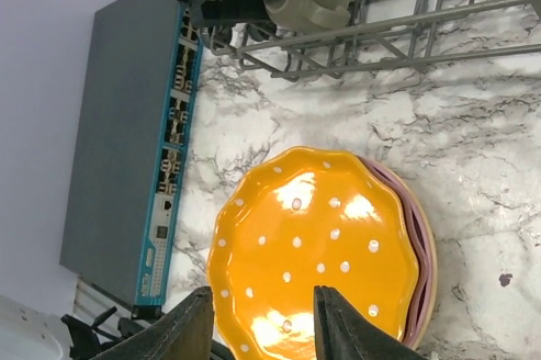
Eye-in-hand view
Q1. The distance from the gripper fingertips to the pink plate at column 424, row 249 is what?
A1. It measures 17.2cm.

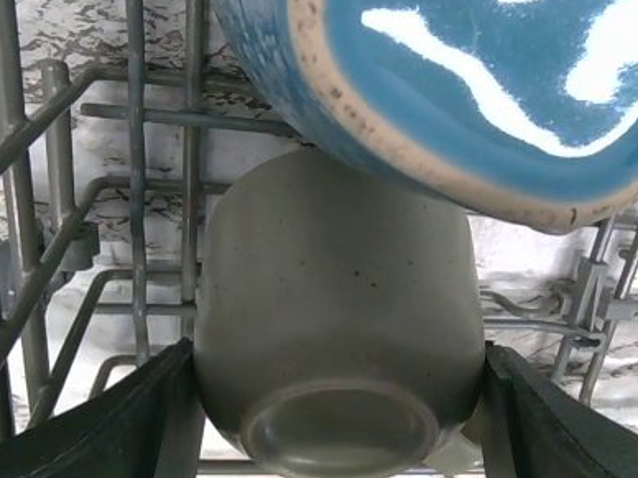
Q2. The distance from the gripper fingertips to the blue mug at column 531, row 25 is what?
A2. It measures 10.0cm.

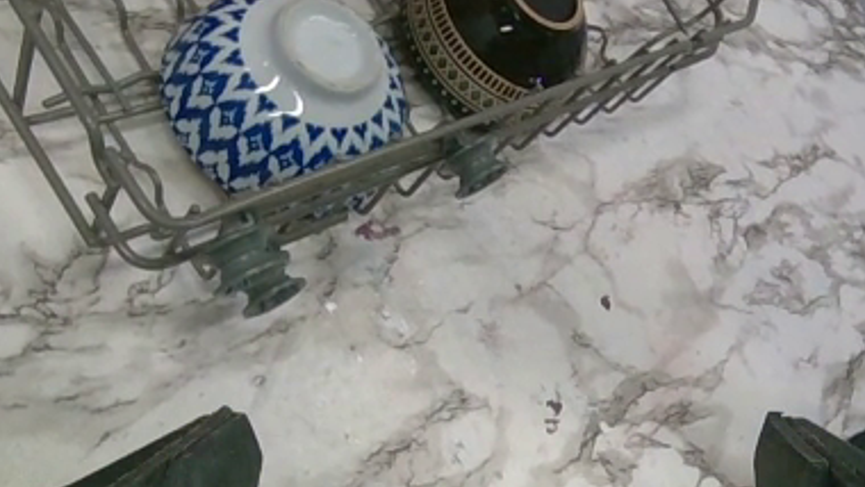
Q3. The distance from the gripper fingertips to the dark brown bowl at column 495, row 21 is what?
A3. It measures 36.5cm.

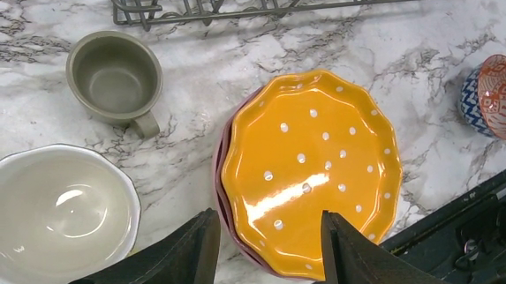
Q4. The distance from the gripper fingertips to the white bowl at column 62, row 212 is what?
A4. It measures 22.2cm.

